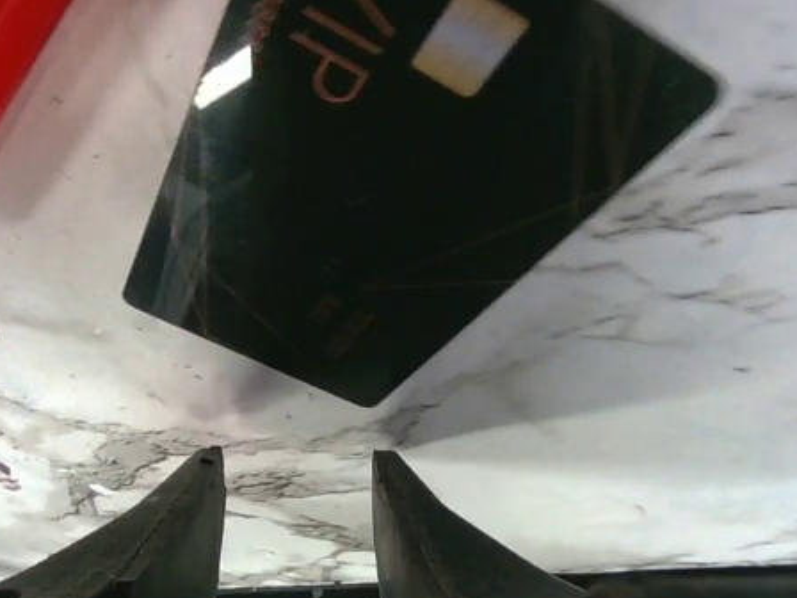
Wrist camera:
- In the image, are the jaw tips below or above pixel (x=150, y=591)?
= above
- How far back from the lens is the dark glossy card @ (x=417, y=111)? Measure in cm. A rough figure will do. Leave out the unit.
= 9
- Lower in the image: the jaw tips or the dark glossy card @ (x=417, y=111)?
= the jaw tips
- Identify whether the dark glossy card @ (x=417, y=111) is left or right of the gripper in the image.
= right
